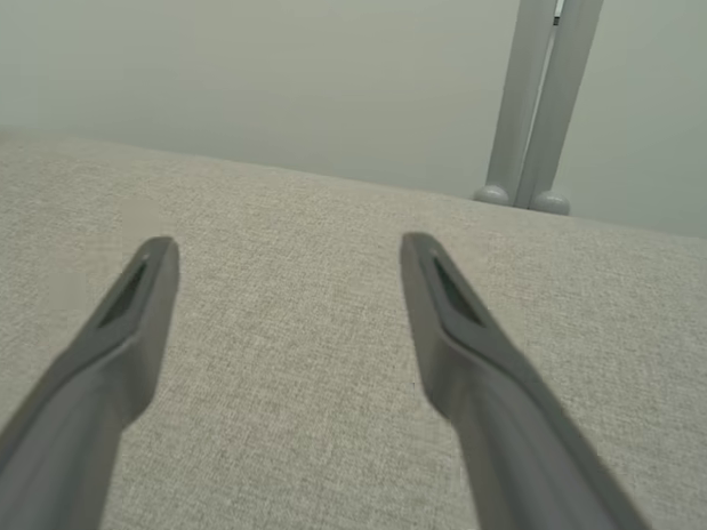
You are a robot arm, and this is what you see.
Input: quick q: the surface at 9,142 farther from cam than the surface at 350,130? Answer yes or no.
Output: No
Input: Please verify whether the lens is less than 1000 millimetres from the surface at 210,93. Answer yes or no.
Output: Yes
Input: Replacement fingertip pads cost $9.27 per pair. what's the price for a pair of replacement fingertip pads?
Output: A pair costs $9.27.
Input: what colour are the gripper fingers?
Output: Grey
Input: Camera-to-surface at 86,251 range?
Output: 286 millimetres
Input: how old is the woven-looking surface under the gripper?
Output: Can't tell from a photo
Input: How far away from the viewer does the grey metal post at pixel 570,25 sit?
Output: 573 millimetres
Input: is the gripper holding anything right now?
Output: No, there's nothing between the fingers.
